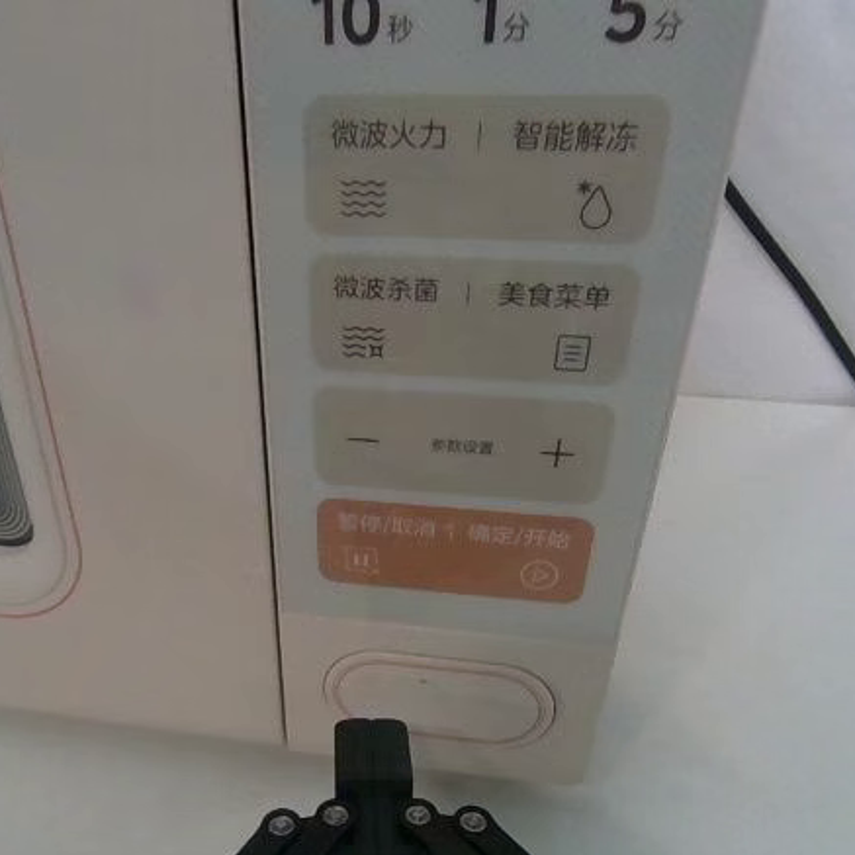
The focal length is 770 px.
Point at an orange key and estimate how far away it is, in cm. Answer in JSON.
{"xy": [450, 550], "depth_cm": 16.9}
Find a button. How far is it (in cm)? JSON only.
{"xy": [441, 701], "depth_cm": 19.4}
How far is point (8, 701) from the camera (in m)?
0.23
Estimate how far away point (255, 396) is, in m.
0.16
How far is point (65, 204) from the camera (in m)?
0.14
